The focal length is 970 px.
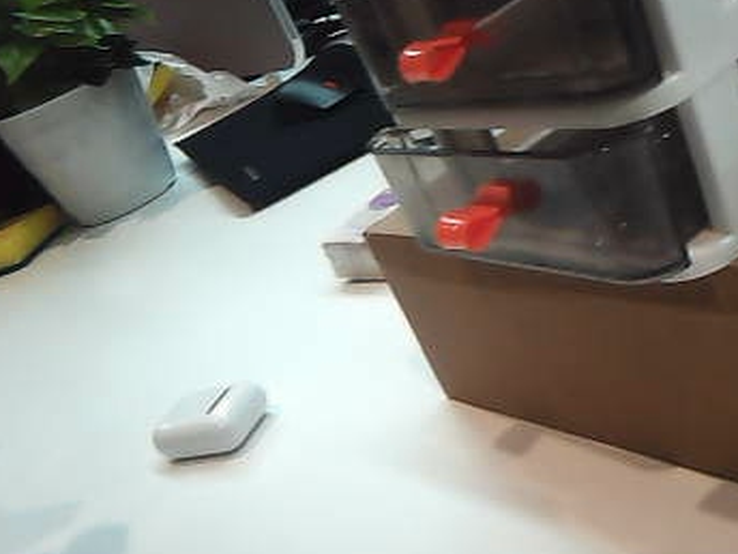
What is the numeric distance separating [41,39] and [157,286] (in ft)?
1.039

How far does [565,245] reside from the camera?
0.293 metres

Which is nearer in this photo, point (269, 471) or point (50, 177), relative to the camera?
point (269, 471)

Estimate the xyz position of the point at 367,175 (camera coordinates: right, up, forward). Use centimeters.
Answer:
(0.0, 8.6, 83.8)

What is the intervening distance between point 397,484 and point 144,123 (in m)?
0.775

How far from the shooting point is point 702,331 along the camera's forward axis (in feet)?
0.933

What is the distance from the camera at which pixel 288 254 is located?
29.21 inches

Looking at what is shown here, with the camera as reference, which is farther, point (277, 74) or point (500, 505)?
point (277, 74)

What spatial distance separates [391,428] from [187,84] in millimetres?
1073

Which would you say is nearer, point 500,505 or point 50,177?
point 500,505

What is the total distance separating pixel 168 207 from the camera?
1.043 metres

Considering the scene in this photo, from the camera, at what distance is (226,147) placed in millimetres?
1064

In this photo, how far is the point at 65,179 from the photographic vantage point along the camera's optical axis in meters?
1.085

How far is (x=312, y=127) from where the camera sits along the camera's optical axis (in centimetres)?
98.4

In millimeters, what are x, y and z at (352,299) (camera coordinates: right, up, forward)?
(-10, -14, 610)

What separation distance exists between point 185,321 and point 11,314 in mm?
294

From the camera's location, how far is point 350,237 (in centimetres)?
62.2

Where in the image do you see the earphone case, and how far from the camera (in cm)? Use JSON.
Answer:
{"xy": [213, 421], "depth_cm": 50.3}
